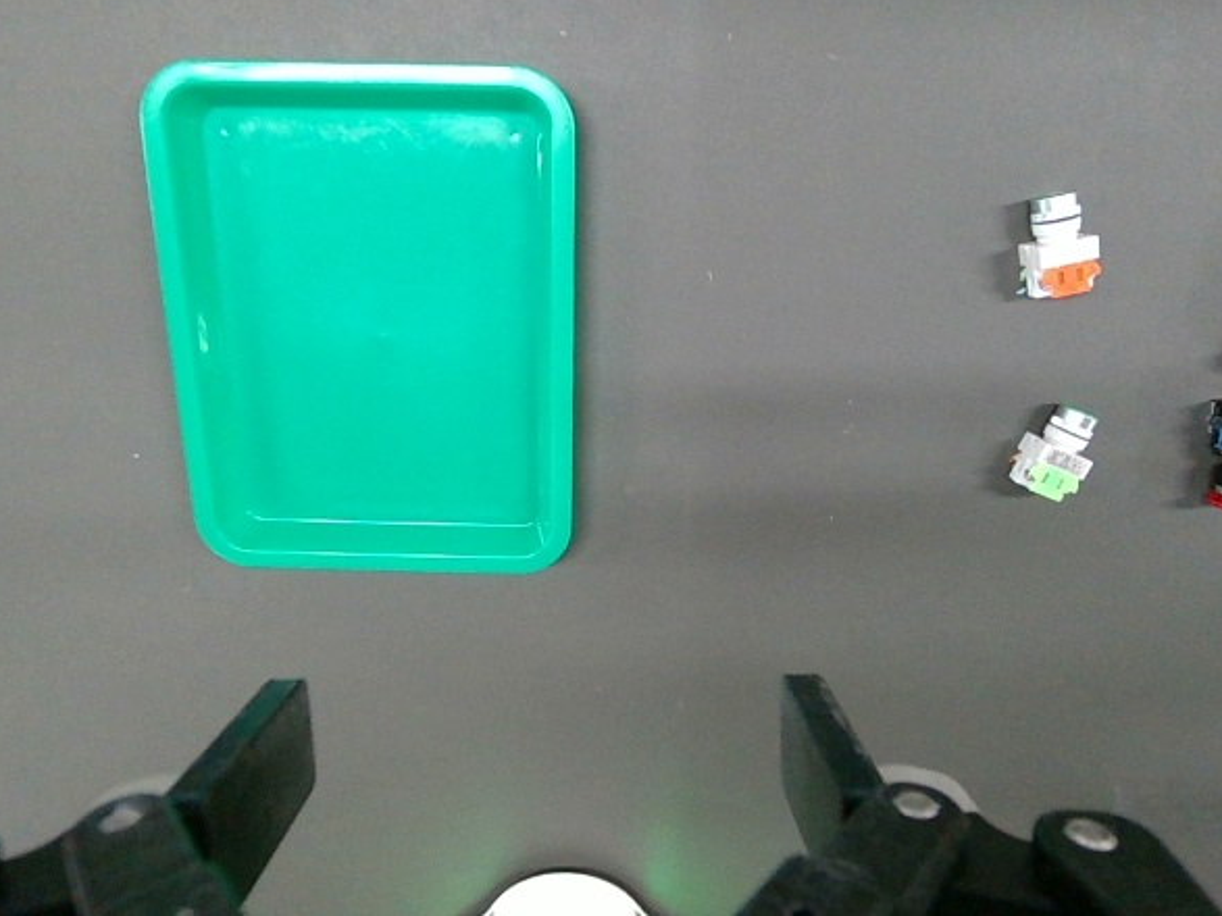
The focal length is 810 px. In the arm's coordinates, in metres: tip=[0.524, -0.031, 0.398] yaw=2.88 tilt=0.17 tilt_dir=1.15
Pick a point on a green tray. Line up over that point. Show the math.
Green tray: pixel (365, 223)
Where the gripper would land: (599, 365)
Offset right in the picture ~ -0.151 m
Offset up in the picture ~ 0.096 m
Picture right, in the arm's axes = (cos(yaw), sin(yaw)) = (cos(2.88), sin(2.88)) = (-0.966, 0.259)
Picture up, in the arm's axes = (-sin(yaw), cos(yaw)) = (-0.259, -0.966)
Move = offset right * picture right + offset up * picture up = -0.151 * (-0.966, 0.259) + 0.096 * (-0.259, -0.966) = (0.121, -0.132) m
Target = tip + move = (0.524, -0.031) + (0.121, -0.132) = (0.645, -0.163) m
Distance to move = sqrt(0.121**2 + (-0.132)**2) = 0.179 m
Lined up before the move (within 0.02 m)? 0.179 >= 0.02, so no
